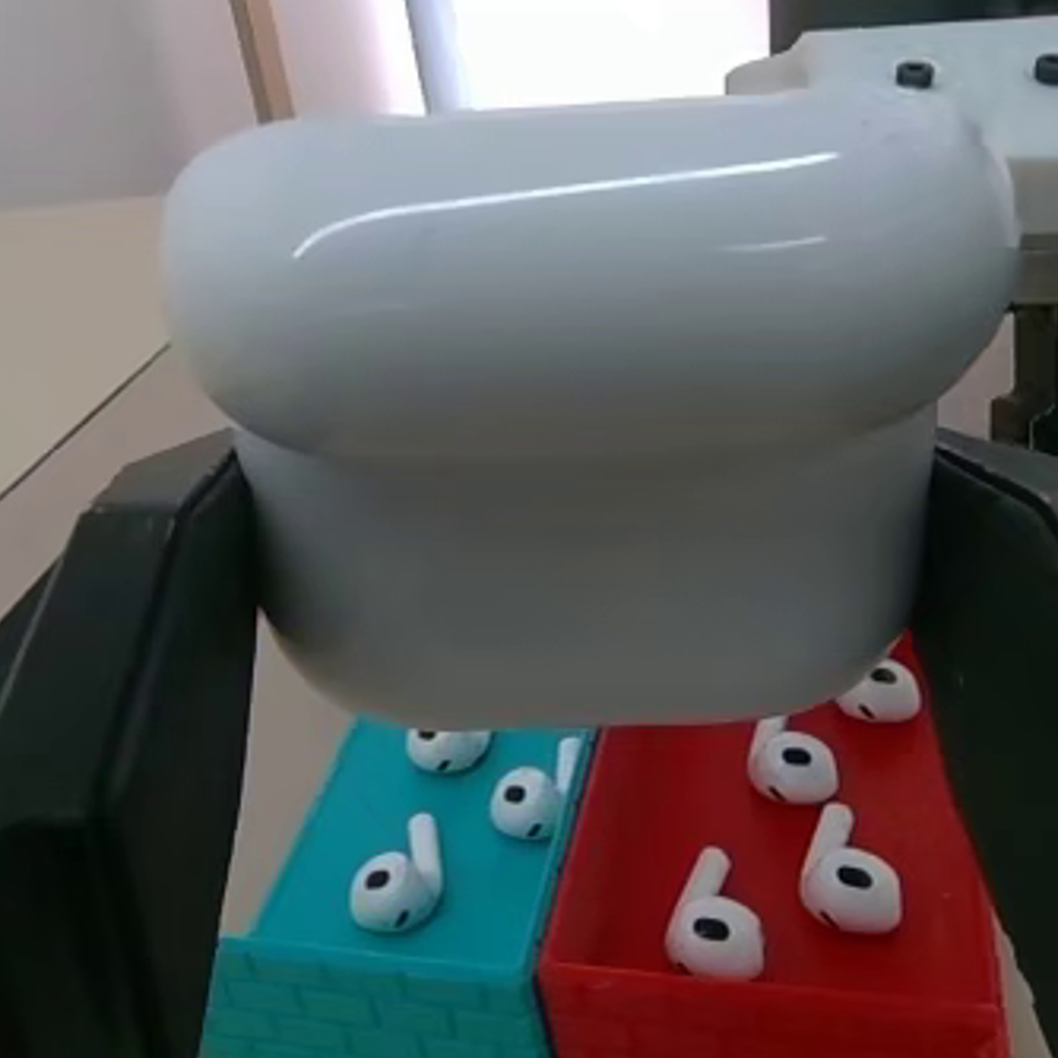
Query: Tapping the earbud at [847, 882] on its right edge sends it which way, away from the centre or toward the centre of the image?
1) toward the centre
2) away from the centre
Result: 1) toward the centre
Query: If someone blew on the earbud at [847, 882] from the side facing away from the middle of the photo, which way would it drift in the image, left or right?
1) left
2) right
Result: 1) left
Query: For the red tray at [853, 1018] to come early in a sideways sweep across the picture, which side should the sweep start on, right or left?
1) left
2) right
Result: 2) right
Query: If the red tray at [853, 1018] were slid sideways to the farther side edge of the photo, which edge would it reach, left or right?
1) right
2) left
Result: 2) left
